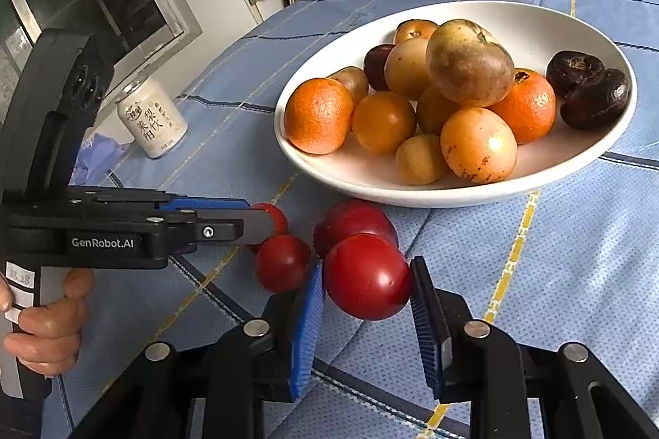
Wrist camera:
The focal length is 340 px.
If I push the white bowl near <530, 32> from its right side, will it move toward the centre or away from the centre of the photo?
Toward the centre.

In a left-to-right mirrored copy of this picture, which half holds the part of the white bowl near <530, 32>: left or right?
Left.

